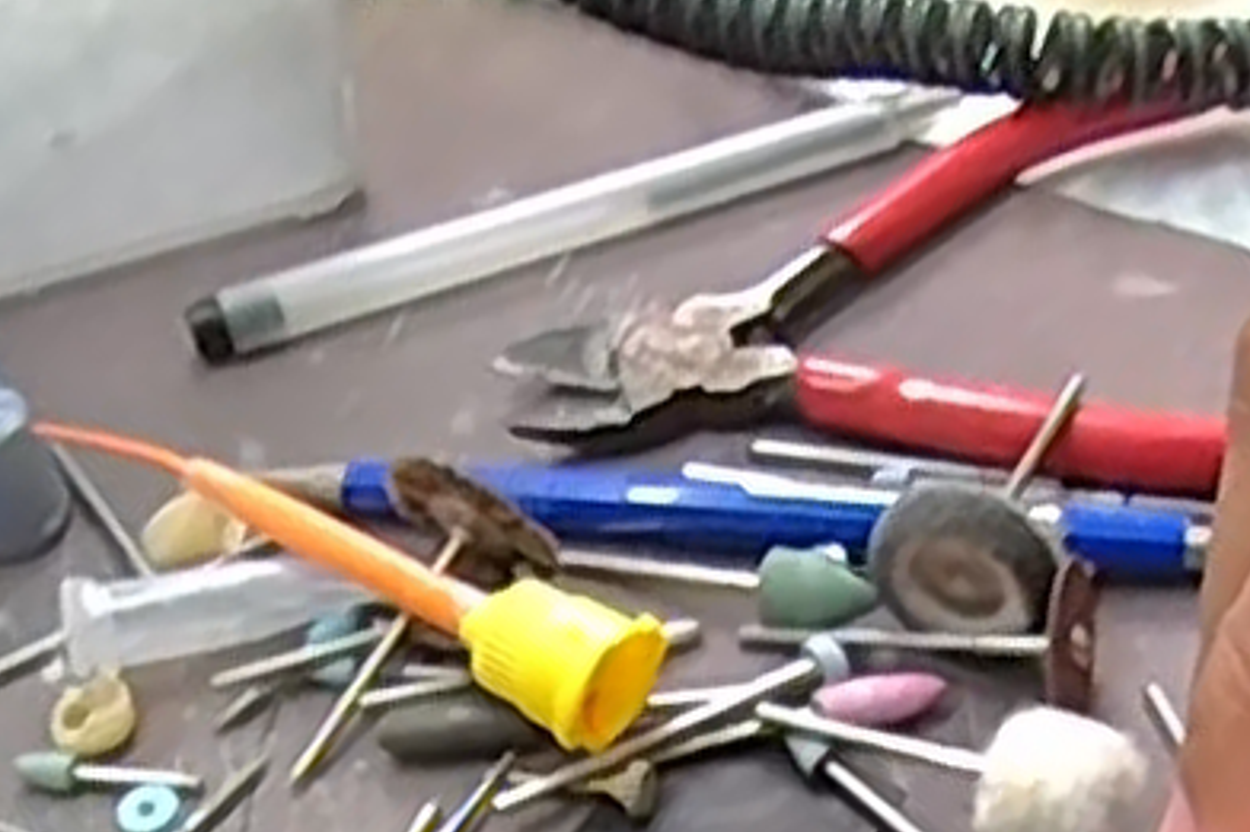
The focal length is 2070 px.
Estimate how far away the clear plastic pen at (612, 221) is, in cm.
32.2
